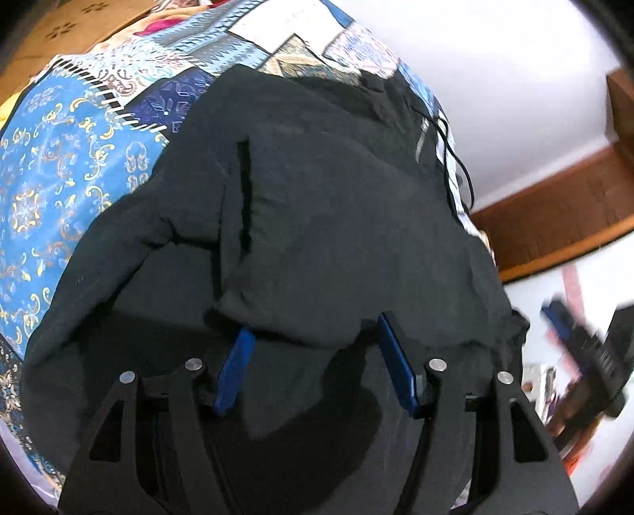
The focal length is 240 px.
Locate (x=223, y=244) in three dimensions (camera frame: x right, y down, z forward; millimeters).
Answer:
(-50, -6, 122)

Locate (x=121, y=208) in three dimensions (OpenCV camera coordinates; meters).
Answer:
(-0.111, -0.027, 0.103)

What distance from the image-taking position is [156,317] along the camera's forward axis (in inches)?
3.95

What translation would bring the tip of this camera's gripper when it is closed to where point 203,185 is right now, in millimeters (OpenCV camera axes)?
(-69, -78, 1)

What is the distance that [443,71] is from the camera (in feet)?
3.218

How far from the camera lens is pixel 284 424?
0.098m

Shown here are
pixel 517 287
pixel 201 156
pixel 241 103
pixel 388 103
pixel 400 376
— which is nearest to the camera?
pixel 400 376

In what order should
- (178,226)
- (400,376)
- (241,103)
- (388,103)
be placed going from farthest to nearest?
(388,103) > (241,103) > (178,226) > (400,376)

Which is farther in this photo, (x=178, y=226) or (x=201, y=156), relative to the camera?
(x=201, y=156)

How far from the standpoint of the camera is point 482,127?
1.259 meters

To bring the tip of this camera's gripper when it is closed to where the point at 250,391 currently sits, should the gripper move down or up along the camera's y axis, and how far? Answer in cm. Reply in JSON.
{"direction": "down", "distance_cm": 3.1}

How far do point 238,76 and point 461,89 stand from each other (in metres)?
1.544

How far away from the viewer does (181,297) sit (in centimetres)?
11.1

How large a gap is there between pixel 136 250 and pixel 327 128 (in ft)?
0.642

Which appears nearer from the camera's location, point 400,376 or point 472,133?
point 400,376

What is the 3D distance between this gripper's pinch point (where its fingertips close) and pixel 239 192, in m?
0.088

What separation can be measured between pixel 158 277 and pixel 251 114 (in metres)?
0.153

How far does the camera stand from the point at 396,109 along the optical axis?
0.975 ft

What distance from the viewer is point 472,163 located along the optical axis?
1591 mm

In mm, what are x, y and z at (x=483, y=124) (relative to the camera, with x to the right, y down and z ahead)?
(1161, -922, 1233)

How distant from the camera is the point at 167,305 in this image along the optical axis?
106 mm

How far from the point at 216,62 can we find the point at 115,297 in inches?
11.65

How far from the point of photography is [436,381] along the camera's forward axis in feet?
0.222

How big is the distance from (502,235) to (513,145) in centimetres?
79.0

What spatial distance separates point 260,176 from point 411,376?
0.127 metres

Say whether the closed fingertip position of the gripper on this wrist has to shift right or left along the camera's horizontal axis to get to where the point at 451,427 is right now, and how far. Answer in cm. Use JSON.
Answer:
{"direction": "right", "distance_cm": 3.7}

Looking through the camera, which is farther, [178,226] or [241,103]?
[241,103]
